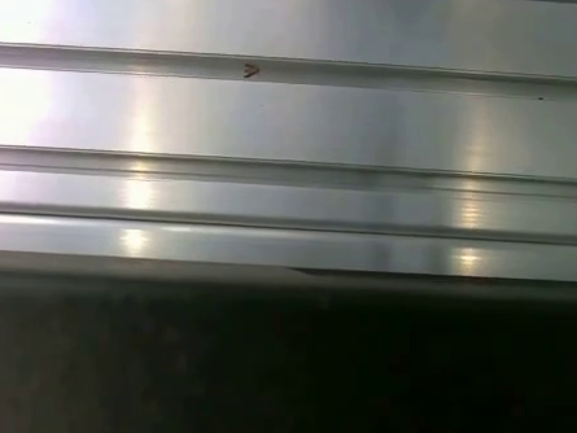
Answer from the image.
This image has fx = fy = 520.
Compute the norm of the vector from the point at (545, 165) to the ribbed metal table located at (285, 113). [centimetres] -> 10.5 centimeters
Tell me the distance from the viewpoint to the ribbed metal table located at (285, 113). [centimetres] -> 20.4 centimeters
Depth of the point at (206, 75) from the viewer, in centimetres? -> 20.5 centimeters
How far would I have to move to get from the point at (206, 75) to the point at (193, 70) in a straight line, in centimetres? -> 0.5 centimeters
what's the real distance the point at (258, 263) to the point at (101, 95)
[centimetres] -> 9.0 centimeters
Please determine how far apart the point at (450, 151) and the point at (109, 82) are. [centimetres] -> 13.7 centimeters
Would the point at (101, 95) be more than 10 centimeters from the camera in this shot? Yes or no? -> yes
